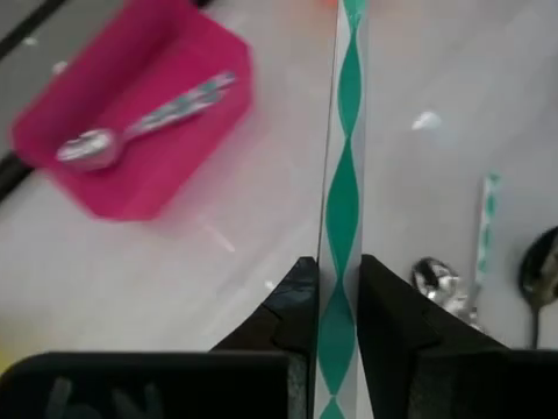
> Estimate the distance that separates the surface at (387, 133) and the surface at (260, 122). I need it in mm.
About 121 mm.
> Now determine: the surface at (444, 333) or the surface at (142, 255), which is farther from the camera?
The surface at (142, 255).
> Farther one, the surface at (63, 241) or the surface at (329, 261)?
The surface at (63, 241).
